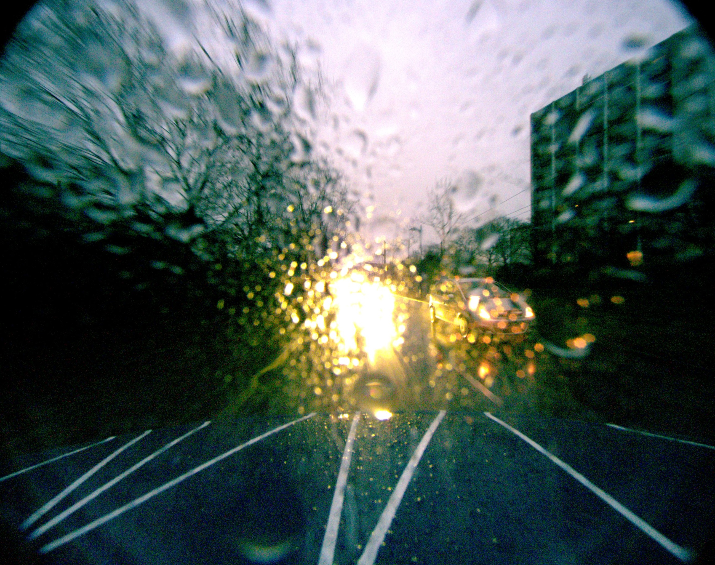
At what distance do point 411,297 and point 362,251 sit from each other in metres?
20.8

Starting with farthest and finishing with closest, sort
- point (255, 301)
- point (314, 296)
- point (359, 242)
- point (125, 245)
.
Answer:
point (359, 242) > point (314, 296) > point (255, 301) > point (125, 245)

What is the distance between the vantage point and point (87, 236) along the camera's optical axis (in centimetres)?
659

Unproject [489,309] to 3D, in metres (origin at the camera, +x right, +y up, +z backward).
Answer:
(3.52, -0.66, -6.75)

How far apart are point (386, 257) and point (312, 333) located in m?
34.1

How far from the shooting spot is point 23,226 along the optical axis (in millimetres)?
5917

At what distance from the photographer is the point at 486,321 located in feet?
21.8

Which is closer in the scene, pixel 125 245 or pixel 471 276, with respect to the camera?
pixel 125 245

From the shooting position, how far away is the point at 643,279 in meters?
23.3

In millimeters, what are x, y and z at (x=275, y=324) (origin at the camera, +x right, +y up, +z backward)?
(-2824, -1309, -8528)

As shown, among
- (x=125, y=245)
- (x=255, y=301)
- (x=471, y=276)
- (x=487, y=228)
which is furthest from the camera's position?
(x=471, y=276)

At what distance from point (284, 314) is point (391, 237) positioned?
28.6 meters

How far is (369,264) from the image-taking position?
204ft

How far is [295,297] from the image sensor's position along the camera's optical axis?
14.8 metres

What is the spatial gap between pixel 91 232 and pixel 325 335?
22.7 ft

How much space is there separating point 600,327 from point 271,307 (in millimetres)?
11632

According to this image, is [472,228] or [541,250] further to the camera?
[472,228]

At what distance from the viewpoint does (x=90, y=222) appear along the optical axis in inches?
262

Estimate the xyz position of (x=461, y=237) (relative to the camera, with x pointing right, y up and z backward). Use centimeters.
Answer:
(1520, 707, -3705)

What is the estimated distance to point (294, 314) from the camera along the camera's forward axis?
1121cm

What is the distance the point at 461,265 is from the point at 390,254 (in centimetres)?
3625

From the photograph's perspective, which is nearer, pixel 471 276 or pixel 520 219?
pixel 520 219

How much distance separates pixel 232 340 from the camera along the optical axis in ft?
20.0
